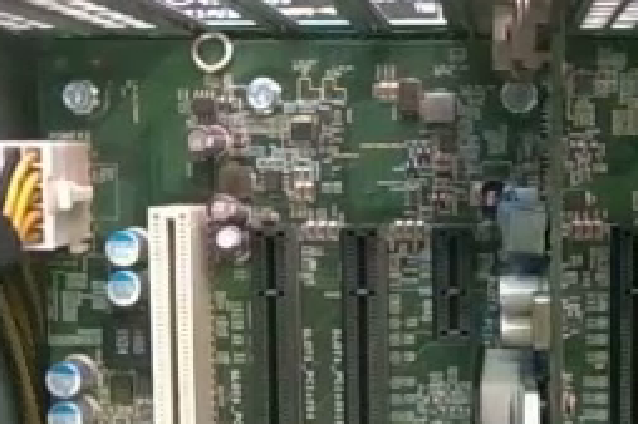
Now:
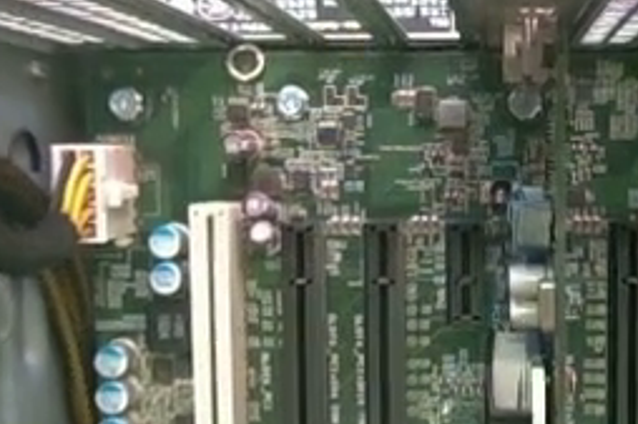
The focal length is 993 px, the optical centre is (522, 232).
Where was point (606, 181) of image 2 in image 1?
[608, 182]
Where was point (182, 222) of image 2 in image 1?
[141, 226]
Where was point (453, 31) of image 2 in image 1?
[440, 17]
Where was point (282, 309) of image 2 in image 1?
[253, 322]
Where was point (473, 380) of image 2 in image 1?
[463, 400]
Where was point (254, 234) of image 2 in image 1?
[221, 240]
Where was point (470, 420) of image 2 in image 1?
out of view
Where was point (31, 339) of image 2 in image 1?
out of view
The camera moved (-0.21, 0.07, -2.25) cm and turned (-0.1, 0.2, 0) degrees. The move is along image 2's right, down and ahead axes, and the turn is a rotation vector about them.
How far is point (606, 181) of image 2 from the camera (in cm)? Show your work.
In image 1: (608, 182)
Lens distortion: small
Corrected for the turn = (608, 182) rotated by (0.1, -0.2, 0) degrees = (605, 180)
Shift in x = 605 - 606 = -1 px, too small to triangulate
Estimated depth ≈ 25.2 cm
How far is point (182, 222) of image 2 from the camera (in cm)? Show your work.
In image 1: (141, 226)
Lens distortion: small
Corrected for the turn = (141, 226) rotated by (0.1, -0.2, 0) degrees = (137, 224)
Shift in x = 137 - 182 = -45 px
Pixels from centre = 137 - 522 = -385 px
Depth = (focal length × move right - pixels from centre × move ahead) / shift = (993 × (-0.21) - (-385) × (-2.25)) / (-45) = (-208.53 - 866.25) / (-45) = -1074.78 / (-45) = 23.9 cm
